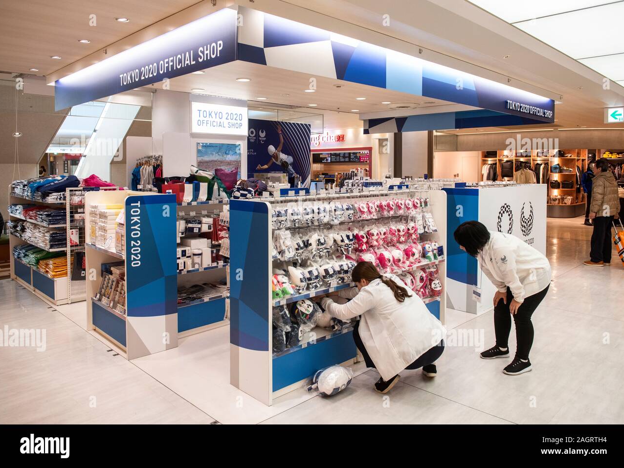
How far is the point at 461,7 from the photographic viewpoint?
413cm

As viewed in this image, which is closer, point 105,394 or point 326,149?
point 105,394

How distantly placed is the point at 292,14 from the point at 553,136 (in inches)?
603

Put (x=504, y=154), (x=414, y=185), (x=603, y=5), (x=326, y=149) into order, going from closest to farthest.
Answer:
(x=603, y=5) → (x=414, y=185) → (x=326, y=149) → (x=504, y=154)

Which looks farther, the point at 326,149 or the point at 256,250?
the point at 326,149

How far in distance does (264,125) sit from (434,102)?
3.57 metres

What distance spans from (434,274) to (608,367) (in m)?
1.69

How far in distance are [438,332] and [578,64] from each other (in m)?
4.87

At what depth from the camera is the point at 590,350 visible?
4593 mm

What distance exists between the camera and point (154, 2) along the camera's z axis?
12.1 feet

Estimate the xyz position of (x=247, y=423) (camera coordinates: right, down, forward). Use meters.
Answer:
(-0.43, 1.27, 3.24)

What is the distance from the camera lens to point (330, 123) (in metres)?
12.1

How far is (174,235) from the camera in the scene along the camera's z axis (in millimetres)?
4621

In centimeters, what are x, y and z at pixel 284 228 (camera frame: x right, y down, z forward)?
(-21, -4, 366)

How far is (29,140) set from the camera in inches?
365

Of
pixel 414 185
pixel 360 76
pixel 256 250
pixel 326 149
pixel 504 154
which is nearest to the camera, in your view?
pixel 256 250

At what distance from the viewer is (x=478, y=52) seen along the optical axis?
517 cm

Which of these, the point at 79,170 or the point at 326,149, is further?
the point at 326,149

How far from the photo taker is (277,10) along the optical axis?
12.5ft

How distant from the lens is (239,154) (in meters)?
8.25

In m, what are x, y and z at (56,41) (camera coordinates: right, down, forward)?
(-2.57, -1.93, 4.86)

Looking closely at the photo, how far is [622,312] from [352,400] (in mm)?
4132

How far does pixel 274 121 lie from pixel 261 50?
612 cm
